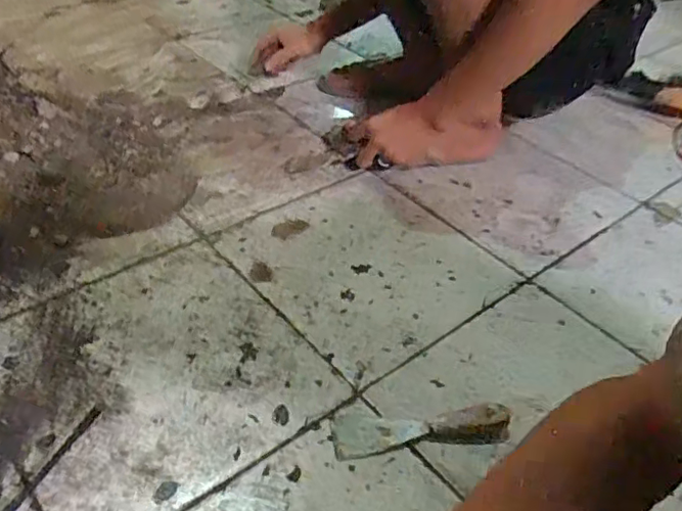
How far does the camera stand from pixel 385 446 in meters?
0.562

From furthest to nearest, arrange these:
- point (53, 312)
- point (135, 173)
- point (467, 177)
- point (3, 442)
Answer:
point (467, 177)
point (135, 173)
point (53, 312)
point (3, 442)

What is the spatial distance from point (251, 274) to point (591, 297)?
0.424 meters

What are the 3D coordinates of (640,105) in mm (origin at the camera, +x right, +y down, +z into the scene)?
(570, -286, 1175)

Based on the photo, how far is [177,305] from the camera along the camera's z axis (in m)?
0.657

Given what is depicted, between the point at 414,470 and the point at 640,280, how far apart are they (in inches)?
17.27

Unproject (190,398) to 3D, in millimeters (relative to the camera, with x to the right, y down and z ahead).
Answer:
(-148, 140, 573)

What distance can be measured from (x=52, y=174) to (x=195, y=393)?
37.5 centimetres

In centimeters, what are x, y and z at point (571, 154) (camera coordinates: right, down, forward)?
(38.2, -16.8, 101.7)

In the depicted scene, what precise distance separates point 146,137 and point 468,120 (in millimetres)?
489

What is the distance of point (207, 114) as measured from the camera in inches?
39.17

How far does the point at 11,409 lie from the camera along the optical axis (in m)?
0.541

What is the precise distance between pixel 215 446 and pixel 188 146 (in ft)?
1.689

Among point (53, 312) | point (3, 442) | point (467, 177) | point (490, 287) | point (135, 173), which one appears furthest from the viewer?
point (467, 177)

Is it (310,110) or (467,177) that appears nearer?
(467,177)

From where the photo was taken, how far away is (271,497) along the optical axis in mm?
512

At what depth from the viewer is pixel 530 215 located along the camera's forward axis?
34.55 inches

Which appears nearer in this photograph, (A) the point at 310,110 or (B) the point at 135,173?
(B) the point at 135,173

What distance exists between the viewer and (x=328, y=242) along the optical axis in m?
0.775

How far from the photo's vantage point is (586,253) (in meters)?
0.835

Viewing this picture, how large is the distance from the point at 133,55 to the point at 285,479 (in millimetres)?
916

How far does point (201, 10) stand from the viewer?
4.327ft

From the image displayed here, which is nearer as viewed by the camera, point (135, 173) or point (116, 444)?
point (116, 444)
